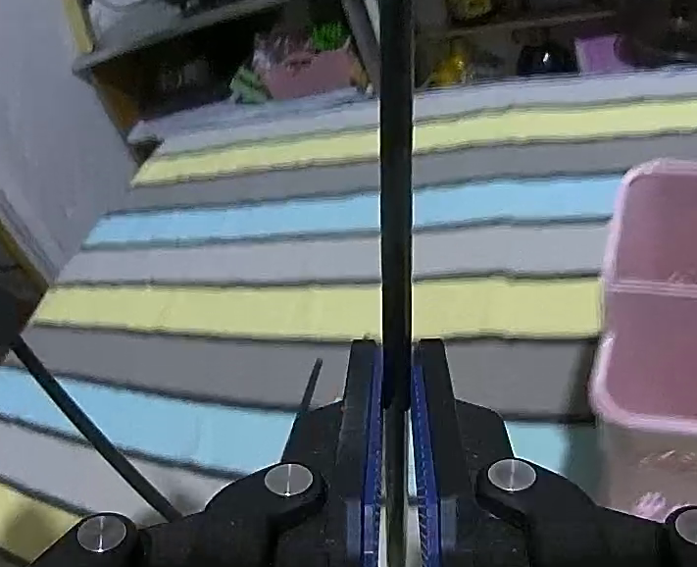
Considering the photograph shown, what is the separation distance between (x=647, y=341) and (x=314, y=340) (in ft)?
0.769

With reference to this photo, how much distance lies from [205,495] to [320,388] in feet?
0.315

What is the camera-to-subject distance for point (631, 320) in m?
0.194

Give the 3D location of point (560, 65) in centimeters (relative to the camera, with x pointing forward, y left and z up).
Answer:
(141.2, -54.4, 55.4)

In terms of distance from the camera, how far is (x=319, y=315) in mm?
410

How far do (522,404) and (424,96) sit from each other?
36.6 centimetres

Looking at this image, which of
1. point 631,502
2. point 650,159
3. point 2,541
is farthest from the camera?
point 650,159

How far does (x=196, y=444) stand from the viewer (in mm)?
364

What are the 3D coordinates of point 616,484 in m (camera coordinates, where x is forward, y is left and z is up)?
(0.218, -0.106, -0.084)

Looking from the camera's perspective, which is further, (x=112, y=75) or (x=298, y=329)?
(x=112, y=75)

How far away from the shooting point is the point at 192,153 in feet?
2.141

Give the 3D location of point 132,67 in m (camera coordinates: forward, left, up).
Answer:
(1.438, 0.574, 0.549)

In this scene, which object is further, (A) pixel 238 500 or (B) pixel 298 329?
(B) pixel 298 329

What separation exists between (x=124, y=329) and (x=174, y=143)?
30.2 centimetres

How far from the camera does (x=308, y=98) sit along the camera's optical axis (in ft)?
4.192

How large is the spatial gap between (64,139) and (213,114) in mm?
380

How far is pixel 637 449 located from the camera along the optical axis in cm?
18.8

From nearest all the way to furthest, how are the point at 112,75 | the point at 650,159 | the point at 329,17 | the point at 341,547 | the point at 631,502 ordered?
the point at 341,547, the point at 631,502, the point at 650,159, the point at 329,17, the point at 112,75

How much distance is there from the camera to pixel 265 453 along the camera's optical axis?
34.4 centimetres

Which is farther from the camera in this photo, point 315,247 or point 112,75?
point 112,75

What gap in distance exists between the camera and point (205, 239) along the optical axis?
0.520 metres

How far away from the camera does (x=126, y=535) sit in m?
0.068

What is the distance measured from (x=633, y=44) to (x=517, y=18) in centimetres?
32.2
